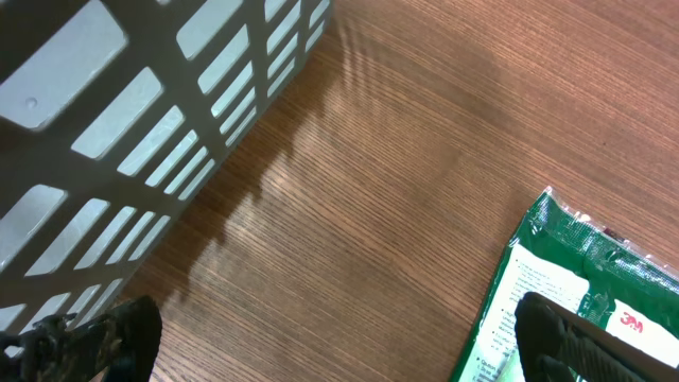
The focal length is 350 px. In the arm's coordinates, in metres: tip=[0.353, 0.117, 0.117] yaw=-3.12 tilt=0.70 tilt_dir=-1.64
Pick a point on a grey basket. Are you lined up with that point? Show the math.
Grey basket: at (159, 63)
Going straight down, the gripper lands at: (321, 292)
Error right in the picture: about -0.048 m
Error up in the picture: about 0.061 m
Picture right, in the arm's axes = (cos(yaw), sin(yaw)) = (cos(-3.12), sin(-3.12)) = (-1.000, -0.022)
Picture up, in the arm's axes = (-sin(yaw), cos(yaw)) = (0.022, -1.000)
Move = error right * picture right + error up * picture up = -0.048 * (-1.000, -0.022) + 0.061 * (0.022, -1.000) = (0.049, -0.060) m
Goal = tip + move = (0.353, 0.117) + (0.049, -0.060) = (0.402, 0.057) m
Distance to move = sqrt(0.049^2 + (-0.060)^2) = 0.077 m
Lined up (within 0.02 m)? 0.077 >= 0.02, so no
